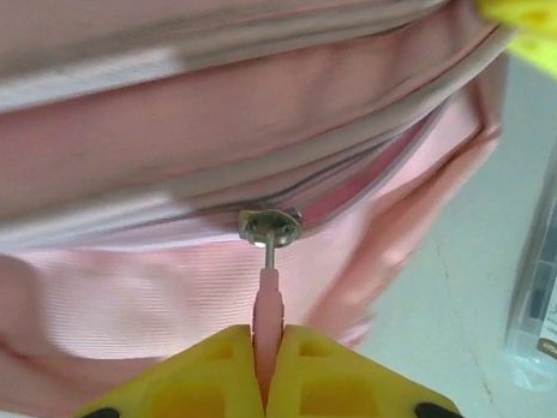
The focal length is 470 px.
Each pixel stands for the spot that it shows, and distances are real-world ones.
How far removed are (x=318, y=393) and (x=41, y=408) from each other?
151 millimetres

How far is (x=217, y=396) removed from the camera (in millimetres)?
73

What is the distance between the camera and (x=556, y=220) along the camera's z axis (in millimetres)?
313

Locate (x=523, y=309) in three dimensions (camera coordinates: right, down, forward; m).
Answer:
(0.152, 0.062, 0.302)

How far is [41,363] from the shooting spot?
0.594ft

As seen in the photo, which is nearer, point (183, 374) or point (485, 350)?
point (183, 374)

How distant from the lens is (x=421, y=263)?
0.908ft

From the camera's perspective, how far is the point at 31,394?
179 mm

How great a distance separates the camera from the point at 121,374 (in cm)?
18.6

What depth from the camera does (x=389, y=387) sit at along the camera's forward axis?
2.80 inches

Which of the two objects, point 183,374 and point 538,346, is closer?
point 183,374

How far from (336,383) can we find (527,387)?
287mm

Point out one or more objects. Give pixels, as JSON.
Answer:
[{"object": "metal slider", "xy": [270, 225]}, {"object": "bag", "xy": [138, 133]}]

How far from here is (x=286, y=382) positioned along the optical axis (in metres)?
0.072

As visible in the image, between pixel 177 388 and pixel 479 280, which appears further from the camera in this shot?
pixel 479 280

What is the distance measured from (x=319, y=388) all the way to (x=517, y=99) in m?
0.302

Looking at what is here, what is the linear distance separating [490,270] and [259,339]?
0.252 metres

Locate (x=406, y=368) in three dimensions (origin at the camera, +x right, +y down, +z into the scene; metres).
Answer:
(0.071, 0.088, 0.270)
